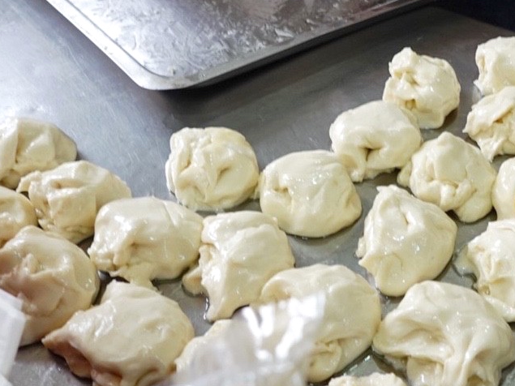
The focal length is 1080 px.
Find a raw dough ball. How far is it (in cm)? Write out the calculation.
Location: (123, 340)
Endpoints: (53, 351), (190, 323)
Apparent size = √((190 - 53)² + (351 - 323)²) = 140 px
True size ≈ 9.5 cm
Distance = focal length · true size / apparent size = 1080 · 9.5 / 140 = 73.3 cm
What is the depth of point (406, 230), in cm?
78.2
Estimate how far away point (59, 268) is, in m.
0.767
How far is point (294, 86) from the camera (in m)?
0.952
